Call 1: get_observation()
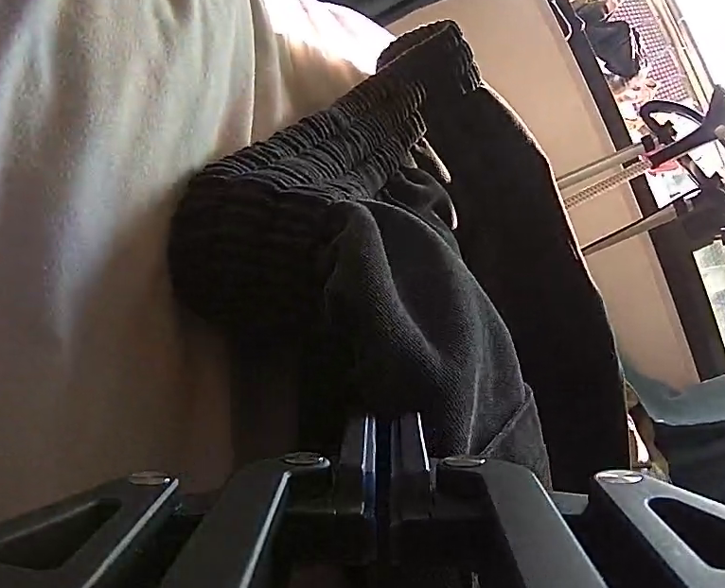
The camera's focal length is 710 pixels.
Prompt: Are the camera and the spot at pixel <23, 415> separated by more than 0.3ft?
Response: yes

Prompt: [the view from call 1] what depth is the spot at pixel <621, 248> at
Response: 5.9ft

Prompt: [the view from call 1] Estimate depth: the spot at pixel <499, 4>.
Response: 5.7ft

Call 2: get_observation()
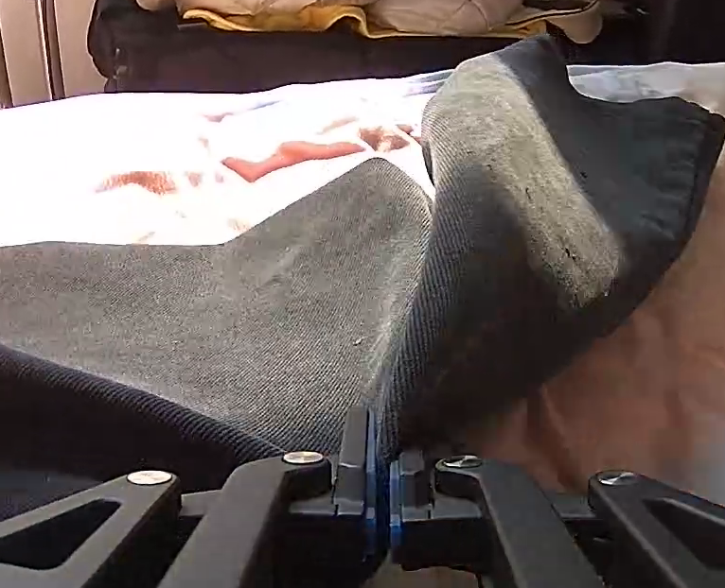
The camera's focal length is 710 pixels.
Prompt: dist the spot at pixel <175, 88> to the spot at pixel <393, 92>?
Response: 2.1ft

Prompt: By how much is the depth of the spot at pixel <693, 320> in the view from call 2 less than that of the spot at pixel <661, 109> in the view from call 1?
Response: 3.9ft

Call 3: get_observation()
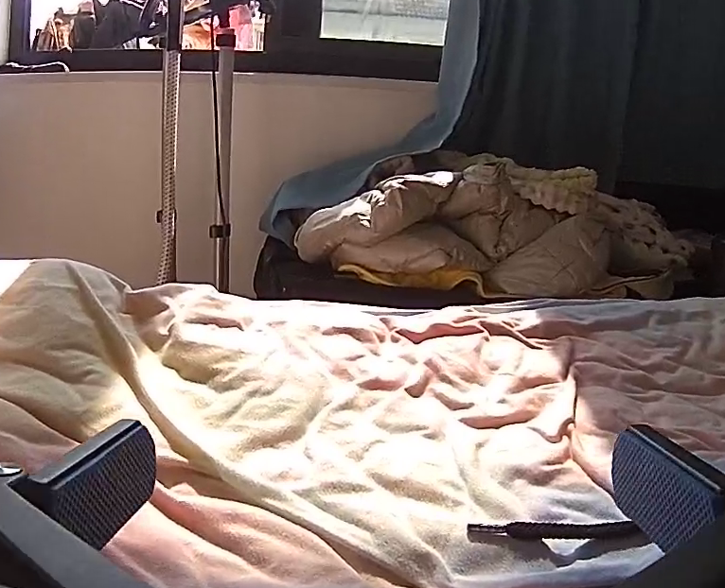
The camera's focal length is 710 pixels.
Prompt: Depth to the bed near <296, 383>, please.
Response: 1.8ft

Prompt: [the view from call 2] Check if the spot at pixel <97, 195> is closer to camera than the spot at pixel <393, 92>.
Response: yes

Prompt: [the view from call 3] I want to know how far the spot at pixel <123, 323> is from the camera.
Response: 1.9ft

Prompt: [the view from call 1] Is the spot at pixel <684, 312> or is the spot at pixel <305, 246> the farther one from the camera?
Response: the spot at pixel <684, 312>

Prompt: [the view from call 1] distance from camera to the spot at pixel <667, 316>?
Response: 6.0ft

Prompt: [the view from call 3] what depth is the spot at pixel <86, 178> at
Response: 5.8ft

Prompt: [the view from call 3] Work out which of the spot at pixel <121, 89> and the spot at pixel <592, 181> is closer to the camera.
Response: the spot at pixel <592, 181>

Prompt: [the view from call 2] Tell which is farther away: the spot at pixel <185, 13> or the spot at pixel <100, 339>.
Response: the spot at pixel <185, 13>

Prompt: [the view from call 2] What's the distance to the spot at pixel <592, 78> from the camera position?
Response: 1.7ft

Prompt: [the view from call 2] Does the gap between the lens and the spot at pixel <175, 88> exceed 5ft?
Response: no

